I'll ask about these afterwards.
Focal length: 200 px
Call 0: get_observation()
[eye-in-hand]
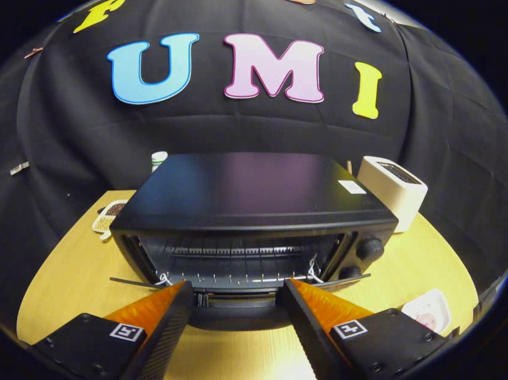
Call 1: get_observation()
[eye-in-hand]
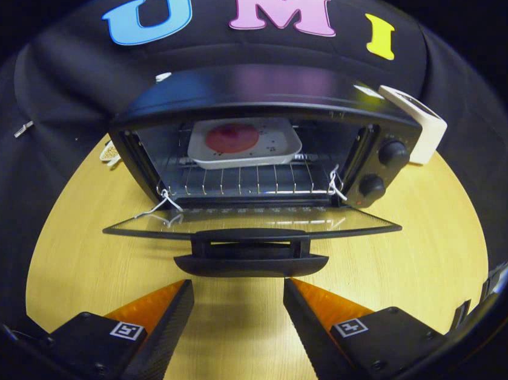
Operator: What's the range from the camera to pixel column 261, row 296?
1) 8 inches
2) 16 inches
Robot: 1) 8 inches
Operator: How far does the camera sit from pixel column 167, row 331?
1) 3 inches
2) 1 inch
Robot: 1) 3 inches
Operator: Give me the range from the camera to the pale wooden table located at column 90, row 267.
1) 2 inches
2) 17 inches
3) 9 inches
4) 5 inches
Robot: 3) 9 inches
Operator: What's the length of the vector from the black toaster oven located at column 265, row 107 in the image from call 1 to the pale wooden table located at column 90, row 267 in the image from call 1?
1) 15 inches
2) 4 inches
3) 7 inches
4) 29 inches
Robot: 1) 15 inches
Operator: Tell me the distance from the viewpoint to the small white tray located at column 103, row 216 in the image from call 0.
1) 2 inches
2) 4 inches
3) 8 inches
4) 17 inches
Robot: 4) 17 inches
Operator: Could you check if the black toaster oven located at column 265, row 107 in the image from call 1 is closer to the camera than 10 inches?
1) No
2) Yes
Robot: 2) Yes
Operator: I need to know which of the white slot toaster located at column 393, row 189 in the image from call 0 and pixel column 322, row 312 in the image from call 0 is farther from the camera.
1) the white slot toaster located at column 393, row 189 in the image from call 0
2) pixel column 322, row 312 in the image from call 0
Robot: 1) the white slot toaster located at column 393, row 189 in the image from call 0
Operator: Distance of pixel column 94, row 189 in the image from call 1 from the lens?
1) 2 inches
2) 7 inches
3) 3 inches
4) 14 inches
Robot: 4) 14 inches
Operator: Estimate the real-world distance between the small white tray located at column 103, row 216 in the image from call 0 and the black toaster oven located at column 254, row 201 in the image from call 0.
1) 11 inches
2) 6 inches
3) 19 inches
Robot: 3) 19 inches
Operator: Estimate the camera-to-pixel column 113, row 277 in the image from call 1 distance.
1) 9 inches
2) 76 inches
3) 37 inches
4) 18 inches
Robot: 1) 9 inches
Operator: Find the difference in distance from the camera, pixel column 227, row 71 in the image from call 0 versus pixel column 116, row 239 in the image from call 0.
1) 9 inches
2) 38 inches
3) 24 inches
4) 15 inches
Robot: 4) 15 inches
